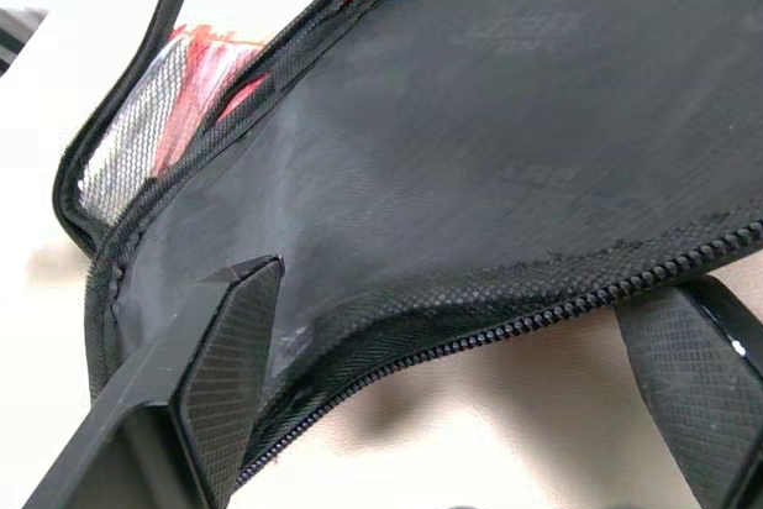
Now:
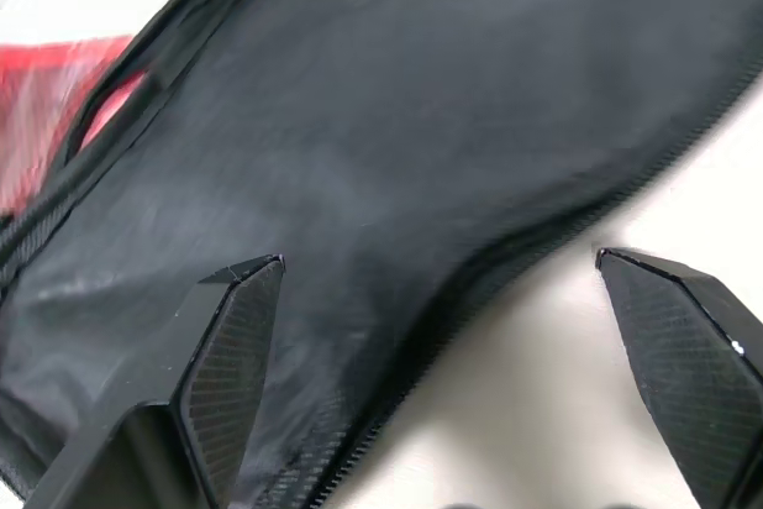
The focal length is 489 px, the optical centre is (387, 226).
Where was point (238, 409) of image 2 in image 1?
on the gripper
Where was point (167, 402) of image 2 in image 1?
on the gripper
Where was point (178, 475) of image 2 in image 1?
on the gripper
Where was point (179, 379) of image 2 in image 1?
on the gripper
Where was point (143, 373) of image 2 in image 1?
on the gripper
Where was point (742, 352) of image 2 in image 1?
on the gripper
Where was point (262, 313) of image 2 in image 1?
on the gripper
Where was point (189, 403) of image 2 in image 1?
on the gripper
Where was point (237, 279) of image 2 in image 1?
on the gripper
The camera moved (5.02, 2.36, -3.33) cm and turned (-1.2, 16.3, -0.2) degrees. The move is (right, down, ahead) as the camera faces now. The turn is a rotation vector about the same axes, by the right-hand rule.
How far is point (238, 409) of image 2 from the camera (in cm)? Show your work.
Match in image 1: it moves with the camera, so can't triangulate
Depth: about 7.7 cm
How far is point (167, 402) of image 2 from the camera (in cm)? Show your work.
Match in image 1: it moves with the camera, so can't triangulate
Depth: about 5.8 cm
